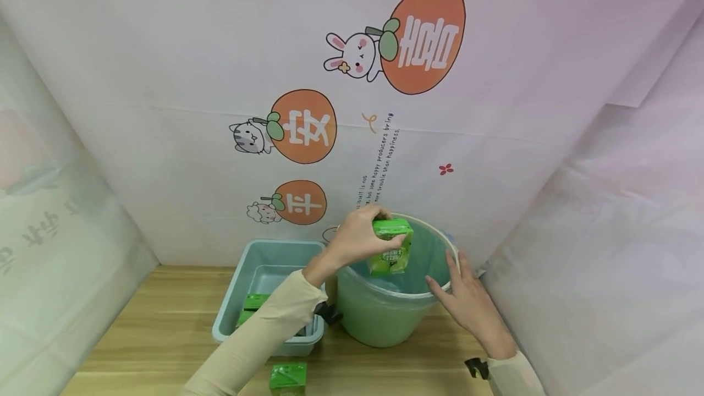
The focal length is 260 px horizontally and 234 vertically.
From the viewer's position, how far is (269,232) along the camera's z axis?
69.9 centimetres

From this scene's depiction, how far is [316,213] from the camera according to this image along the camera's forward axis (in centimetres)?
64.6

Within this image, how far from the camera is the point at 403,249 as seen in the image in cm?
43.6

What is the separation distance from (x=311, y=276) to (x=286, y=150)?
0.287 metres

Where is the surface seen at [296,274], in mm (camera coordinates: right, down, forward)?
(-70, 125, 378)

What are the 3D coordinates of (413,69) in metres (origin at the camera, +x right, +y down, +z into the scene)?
(0.112, -0.234, 0.430)

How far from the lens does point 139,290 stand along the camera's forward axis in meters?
0.696

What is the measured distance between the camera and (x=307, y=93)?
45.2cm

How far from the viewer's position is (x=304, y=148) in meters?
0.521

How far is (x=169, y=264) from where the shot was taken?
791mm

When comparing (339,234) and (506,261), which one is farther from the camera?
(506,261)

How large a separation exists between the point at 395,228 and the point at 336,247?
104mm

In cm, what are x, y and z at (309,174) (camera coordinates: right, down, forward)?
(-7.6, -5.5, 56.4)

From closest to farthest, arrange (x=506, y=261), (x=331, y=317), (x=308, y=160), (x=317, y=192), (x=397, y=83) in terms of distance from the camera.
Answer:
1. (x=331, y=317)
2. (x=397, y=83)
3. (x=308, y=160)
4. (x=317, y=192)
5. (x=506, y=261)

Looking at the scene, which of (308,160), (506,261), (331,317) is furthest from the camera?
(506,261)

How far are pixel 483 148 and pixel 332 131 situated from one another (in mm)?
325

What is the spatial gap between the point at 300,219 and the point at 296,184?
0.393 feet

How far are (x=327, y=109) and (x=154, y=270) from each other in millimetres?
734

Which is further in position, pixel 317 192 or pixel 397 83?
pixel 317 192

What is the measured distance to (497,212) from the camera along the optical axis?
67.1 centimetres

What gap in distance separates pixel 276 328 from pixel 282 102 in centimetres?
39.6

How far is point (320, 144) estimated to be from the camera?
515mm

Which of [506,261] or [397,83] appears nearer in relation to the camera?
[397,83]
